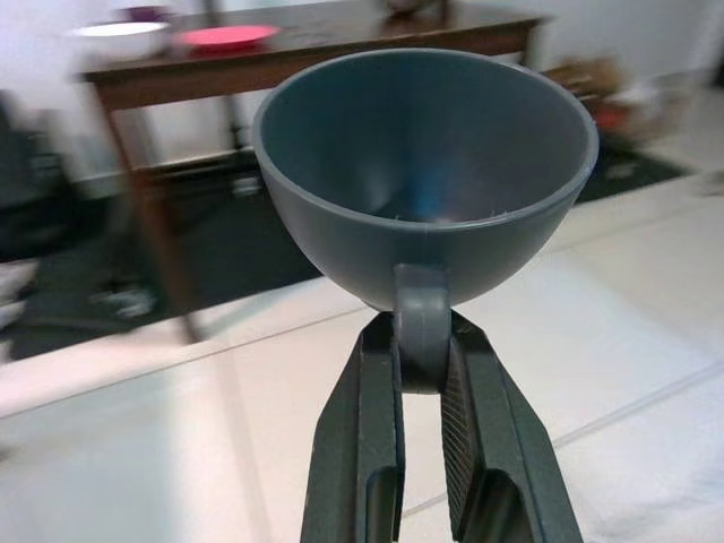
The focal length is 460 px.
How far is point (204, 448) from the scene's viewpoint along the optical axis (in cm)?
87.5

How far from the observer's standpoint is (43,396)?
0.992 m

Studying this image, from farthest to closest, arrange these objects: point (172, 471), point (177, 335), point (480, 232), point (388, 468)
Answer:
point (177, 335) > point (172, 471) > point (480, 232) > point (388, 468)

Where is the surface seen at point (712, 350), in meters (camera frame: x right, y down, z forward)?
(0.758, 0.183, 0.983)

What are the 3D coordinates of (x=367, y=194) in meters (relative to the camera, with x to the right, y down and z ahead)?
(0.002, -0.028, 0.176)

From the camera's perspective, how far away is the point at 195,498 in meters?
0.804

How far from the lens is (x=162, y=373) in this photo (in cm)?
102.6

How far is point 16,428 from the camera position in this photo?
932mm

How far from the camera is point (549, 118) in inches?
5.28

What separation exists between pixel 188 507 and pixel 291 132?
2.790 ft

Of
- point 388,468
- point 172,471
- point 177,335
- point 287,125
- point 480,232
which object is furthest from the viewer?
point 177,335

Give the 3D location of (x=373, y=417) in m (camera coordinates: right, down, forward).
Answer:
(0.002, 0.024, 0.071)

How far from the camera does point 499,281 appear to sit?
0.380ft

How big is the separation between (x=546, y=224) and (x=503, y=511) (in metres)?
0.061

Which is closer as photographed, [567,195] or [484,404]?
[484,404]

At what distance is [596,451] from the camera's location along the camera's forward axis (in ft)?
2.694

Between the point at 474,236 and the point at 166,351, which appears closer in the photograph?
the point at 474,236

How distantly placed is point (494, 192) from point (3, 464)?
110.0 centimetres

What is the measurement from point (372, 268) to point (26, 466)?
106.7cm

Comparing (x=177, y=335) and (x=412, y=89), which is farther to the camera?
(x=177, y=335)

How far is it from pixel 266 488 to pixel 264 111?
0.828 m

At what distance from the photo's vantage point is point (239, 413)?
36.78 inches

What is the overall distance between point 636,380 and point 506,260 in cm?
101.0
